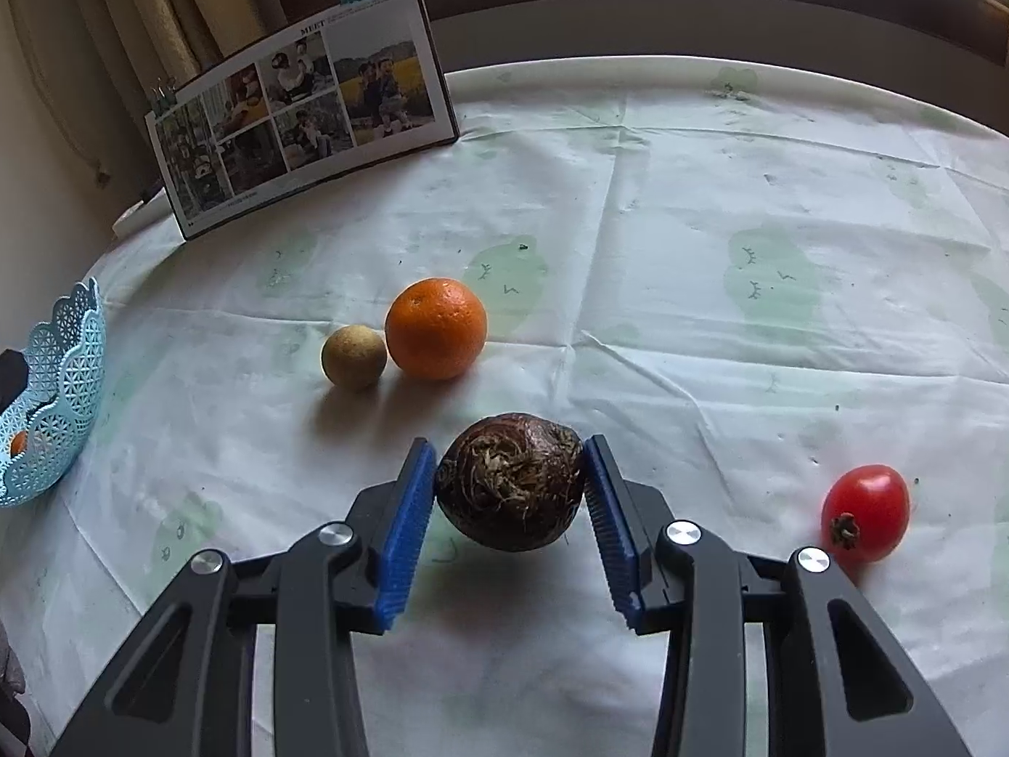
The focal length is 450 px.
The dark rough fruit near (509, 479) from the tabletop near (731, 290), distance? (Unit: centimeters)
Straight line: 12.2 cm.

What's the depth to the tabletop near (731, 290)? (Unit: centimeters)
Maybe 16.6 cm.

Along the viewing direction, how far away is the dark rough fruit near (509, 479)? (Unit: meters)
It's 0.104 m away.

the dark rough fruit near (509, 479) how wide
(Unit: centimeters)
Roughly 3.8 cm.

